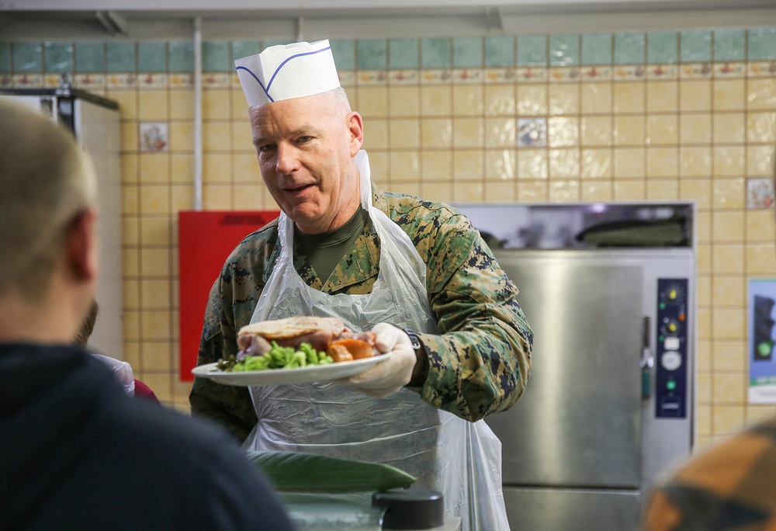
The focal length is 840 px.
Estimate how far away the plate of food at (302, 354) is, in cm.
144.0
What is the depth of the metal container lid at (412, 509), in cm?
123.3
